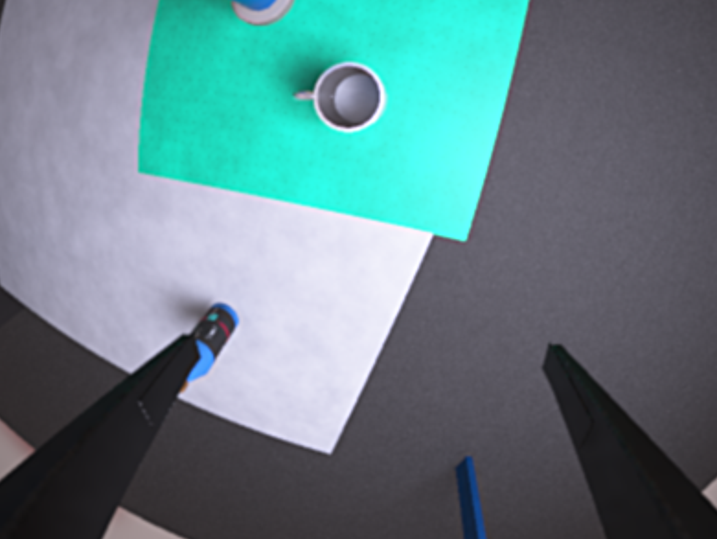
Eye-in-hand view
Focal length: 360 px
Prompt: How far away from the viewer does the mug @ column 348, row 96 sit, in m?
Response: Looks like 0.438m.

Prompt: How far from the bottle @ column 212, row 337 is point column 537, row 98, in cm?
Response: 109.1cm

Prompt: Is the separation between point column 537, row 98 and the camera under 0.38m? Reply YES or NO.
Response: NO.

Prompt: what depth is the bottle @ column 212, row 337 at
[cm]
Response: 53.3cm, roughly.

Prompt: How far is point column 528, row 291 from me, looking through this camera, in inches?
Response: That's 48.4in.

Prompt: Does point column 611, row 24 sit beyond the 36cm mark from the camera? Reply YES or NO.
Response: YES.

